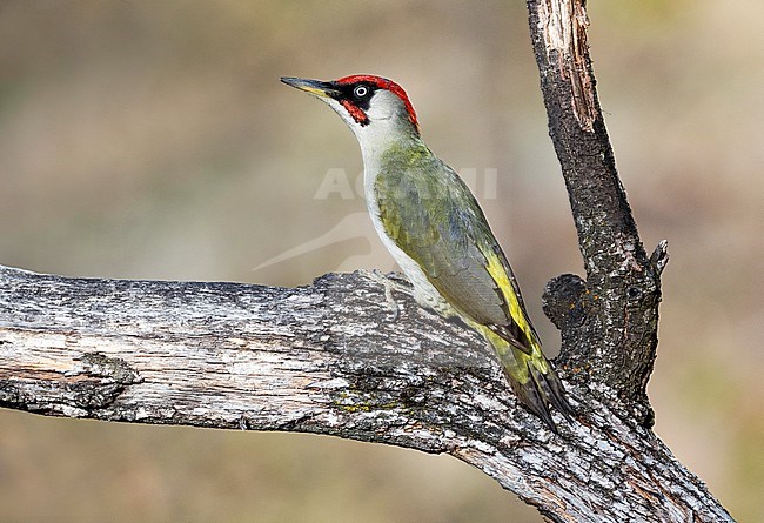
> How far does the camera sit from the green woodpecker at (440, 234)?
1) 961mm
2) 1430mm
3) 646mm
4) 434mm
1
